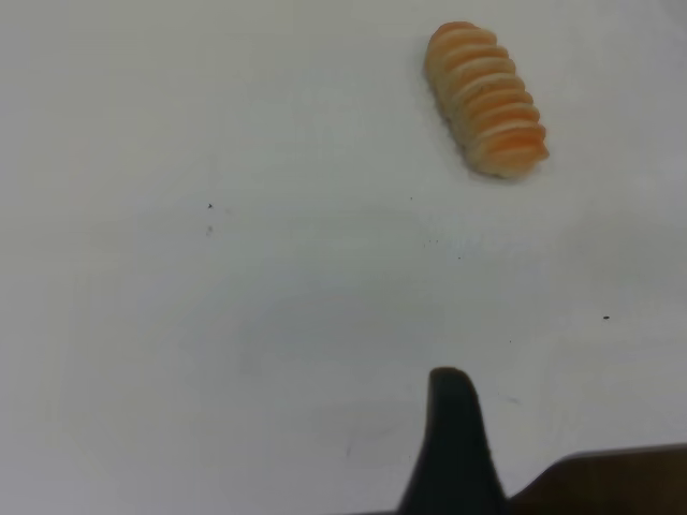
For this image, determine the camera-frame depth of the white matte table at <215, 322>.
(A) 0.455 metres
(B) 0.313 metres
A
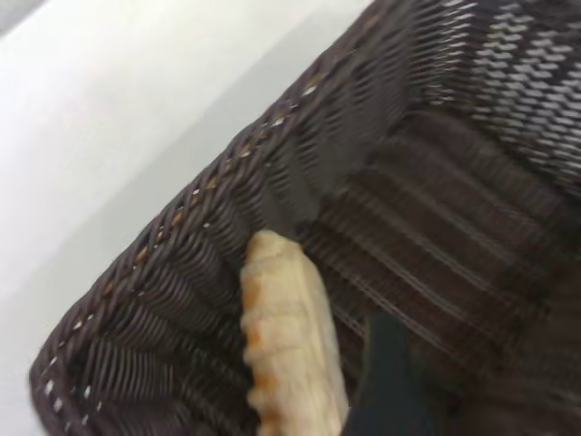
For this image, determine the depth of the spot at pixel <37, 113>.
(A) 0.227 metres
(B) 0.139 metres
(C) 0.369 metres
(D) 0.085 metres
C
